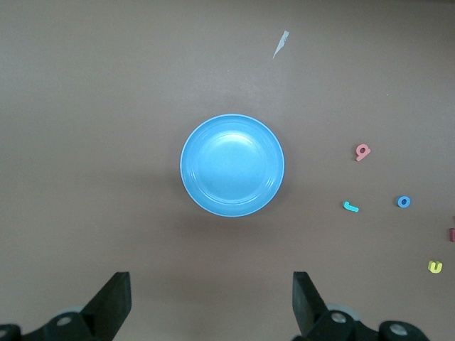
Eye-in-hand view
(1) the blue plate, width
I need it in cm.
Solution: 19.6 centimeters
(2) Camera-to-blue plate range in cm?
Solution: 53.8 centimeters
